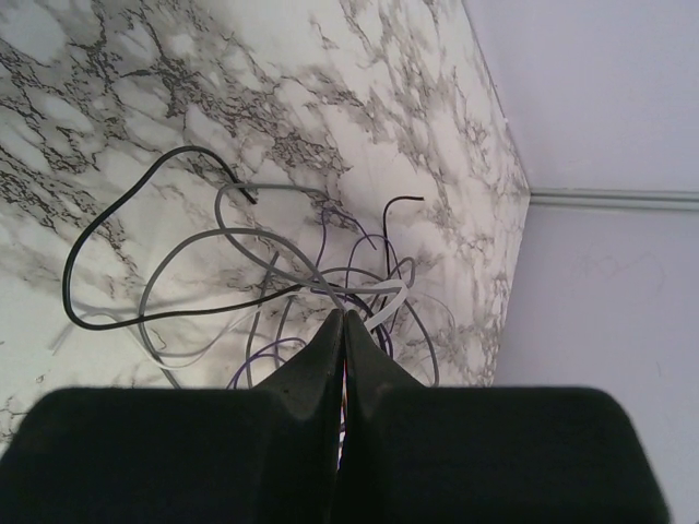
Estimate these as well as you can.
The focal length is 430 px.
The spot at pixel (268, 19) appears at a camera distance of 26.3 cm.
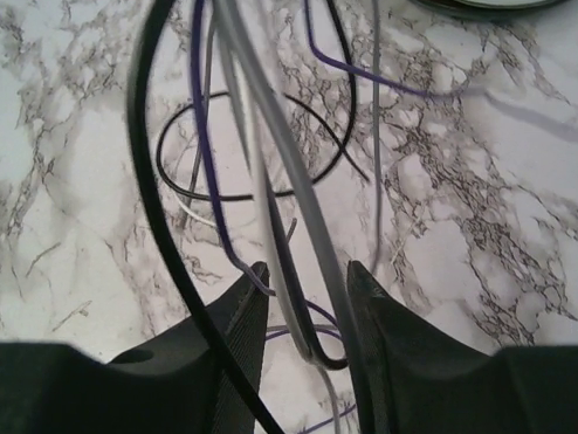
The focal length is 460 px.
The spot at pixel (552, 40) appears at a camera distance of 37.5 cm.
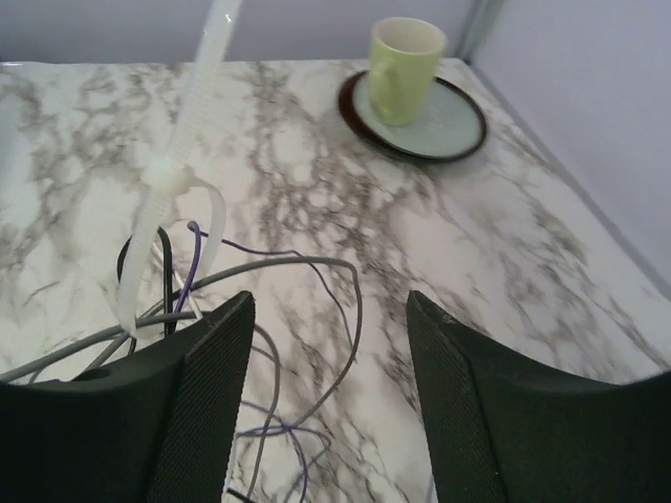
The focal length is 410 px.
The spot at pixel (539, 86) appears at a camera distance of 62.3 cm.
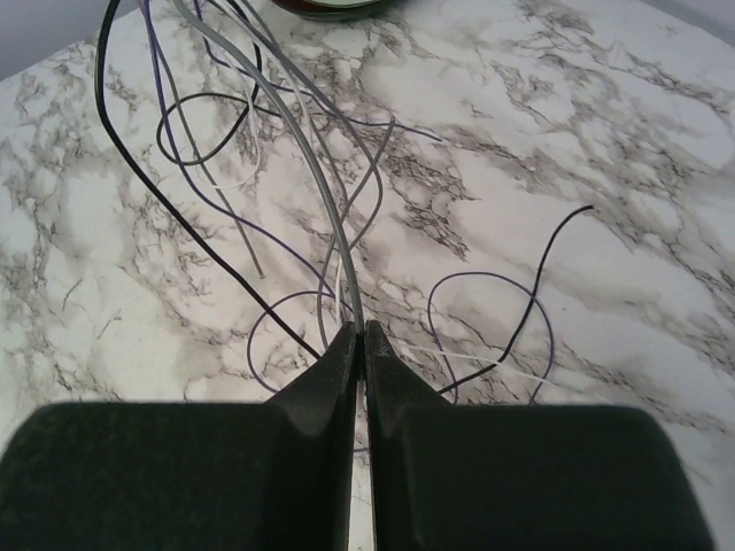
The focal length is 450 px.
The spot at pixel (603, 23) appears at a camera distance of 43.4 cm.
